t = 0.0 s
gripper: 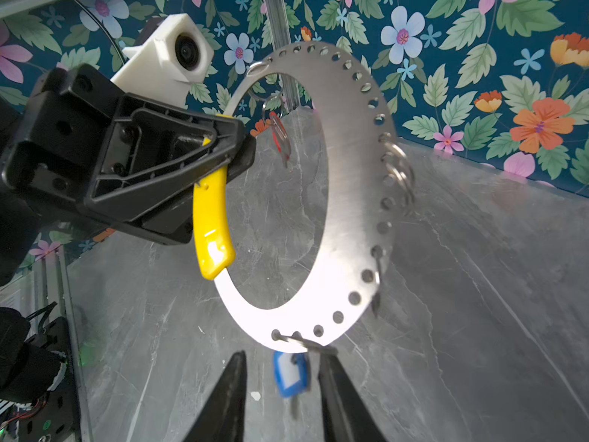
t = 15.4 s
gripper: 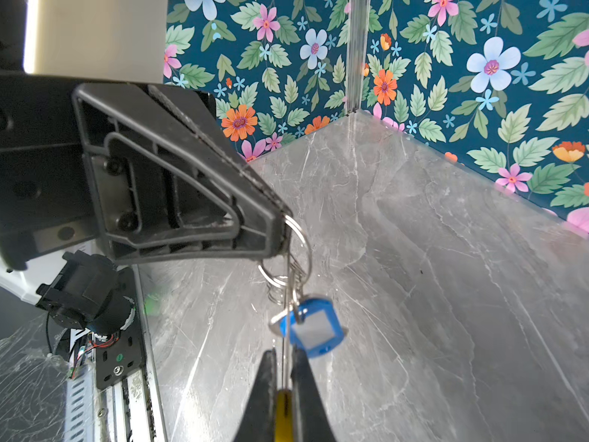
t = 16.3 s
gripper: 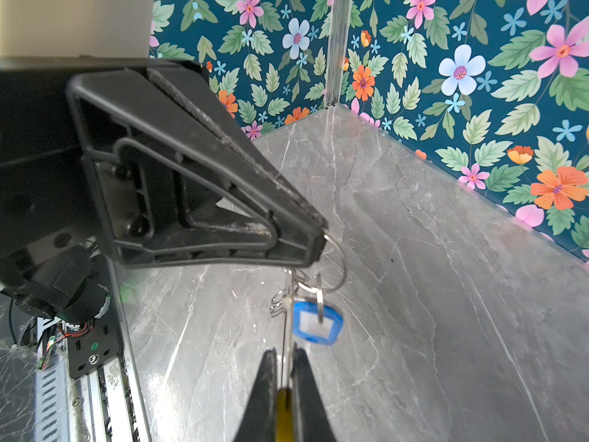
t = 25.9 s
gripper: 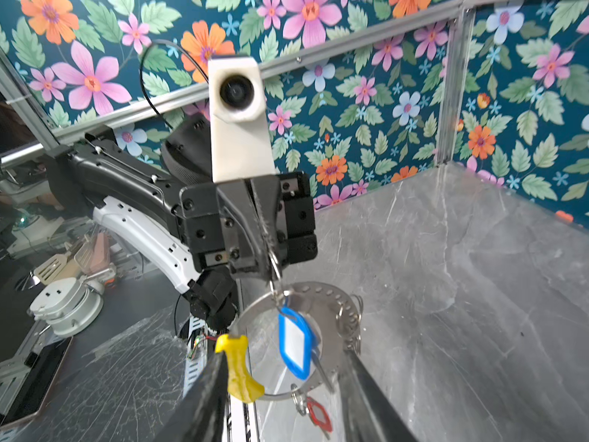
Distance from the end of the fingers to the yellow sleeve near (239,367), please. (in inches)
Approximately 1.6 inches.
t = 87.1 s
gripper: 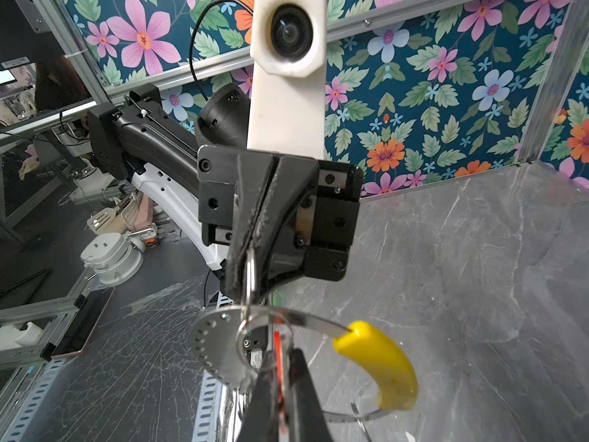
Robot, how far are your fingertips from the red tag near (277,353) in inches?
Approximately 0.4 inches.
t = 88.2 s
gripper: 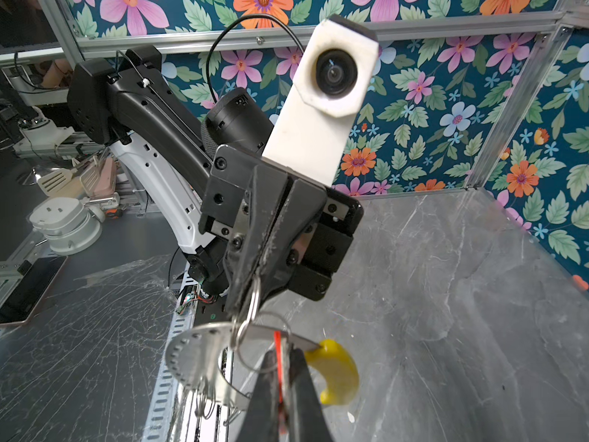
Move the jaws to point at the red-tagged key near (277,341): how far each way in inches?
Left 0.0 inches and up 0.3 inches.
